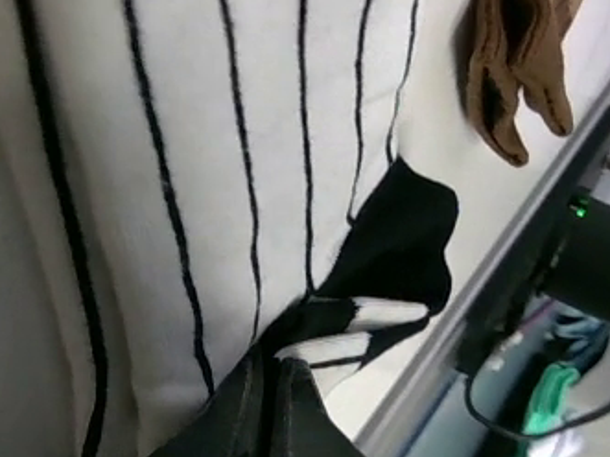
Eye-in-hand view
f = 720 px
depth to the striped white sock at pixel (216, 59) - 9.2 centimeters
depth to point (209, 231) - 10.6 centimeters
depth to point (223, 240) - 11.1 centimeters
depth to point (347, 356) - 15.4 centimeters
depth to point (293, 93) - 11.1 centimeters
